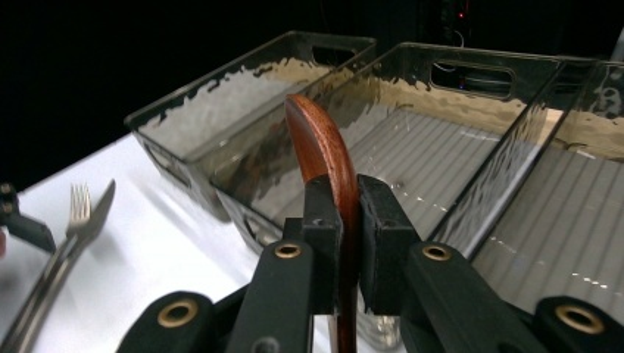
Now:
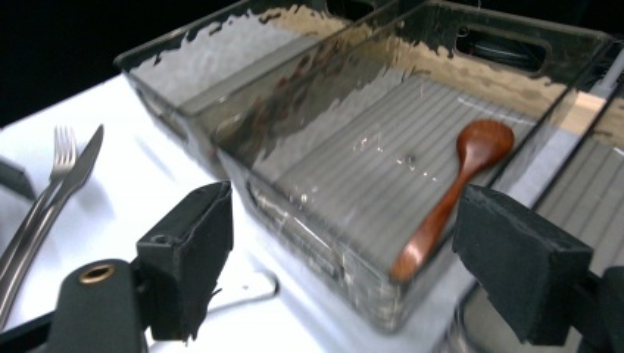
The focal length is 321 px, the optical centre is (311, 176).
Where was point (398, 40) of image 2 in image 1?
[377, 79]
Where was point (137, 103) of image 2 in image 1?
[146, 158]
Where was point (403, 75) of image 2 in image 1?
[388, 110]
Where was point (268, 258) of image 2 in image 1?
hidden
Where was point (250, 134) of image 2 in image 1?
[247, 174]
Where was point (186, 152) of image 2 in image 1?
[191, 199]
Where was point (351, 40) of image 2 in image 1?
[333, 84]
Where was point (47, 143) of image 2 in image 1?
[65, 201]
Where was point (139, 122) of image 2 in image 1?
[147, 175]
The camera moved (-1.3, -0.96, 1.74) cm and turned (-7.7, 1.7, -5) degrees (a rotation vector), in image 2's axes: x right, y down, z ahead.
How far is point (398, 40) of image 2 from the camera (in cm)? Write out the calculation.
In image 1: (377, 79)
Lens distortion: small
With the camera's turn undone = (377, 79) rotated by (7.7, -1.7, 5) degrees = (381, 37)
Shift in x = 381 - 398 = -17 px
Pixels from centre = 381 - 311 = 70 px
Depth = (focal length × move right - pixels from centre × move ahead) / shift = (321 × (-1.3) - 70 × 1.74) / (-17) = (-417.3 - 121.8) / (-17) = -539.1 / (-17) = 31.7 cm
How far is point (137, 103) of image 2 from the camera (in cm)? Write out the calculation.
In image 1: (146, 158)
Lens distortion: small
With the camera's turn undone = (146, 158) rotated by (7.7, -1.7, 5) degrees = (135, 98)
Shift in y = 98 - 103 = -5 px, too small to triangulate
Depth ≈ 39.4 cm
